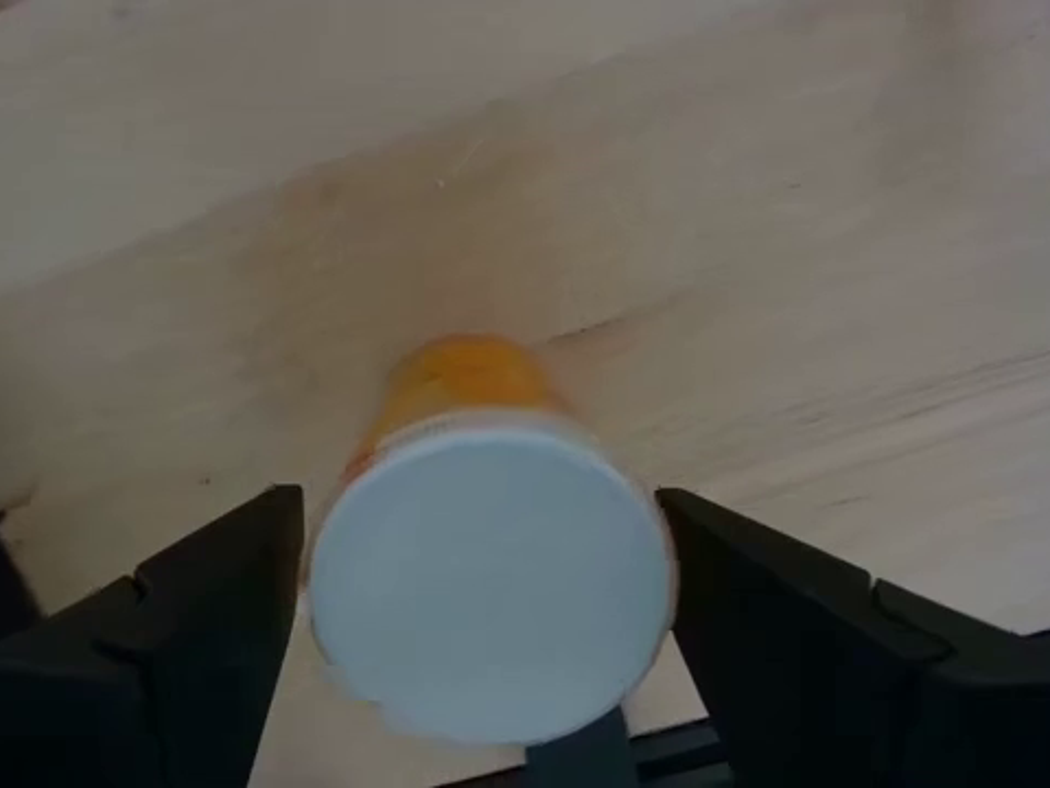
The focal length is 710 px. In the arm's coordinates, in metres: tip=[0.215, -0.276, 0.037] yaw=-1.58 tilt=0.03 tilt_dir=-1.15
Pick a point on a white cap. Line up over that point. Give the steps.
White cap: at (493, 578)
Spot straight below the gripper: (486, 524)
Error right in the image ≈ -0.003 m
Error up in the image ≈ 0.011 m (measured in the arm's xy plane; from this camera angle, the point appears below the landing spot)
Image right, in the arm's axes = (cos(yaw), sin(yaw)) = (cos(-1.58), sin(-1.58)) = (-0.009, -1.000)
Image up, in the arm's axes = (-sin(yaw), cos(yaw)) = (1.000, -0.009)
Move = error right · image right + error up · image up = -0.003 · (-0.009, -1.000) + 0.011 · (1.000, -0.009) = (0.011, 0.003) m
Goal = tip + move = (0.215, -0.276) + (0.011, 0.003) = (0.226, -0.273) m
Length of the move = √(0.011² + 0.003²) = 0.011 m
Already lined up (within 0.02 m)? 0.011 < 0.02, so yes
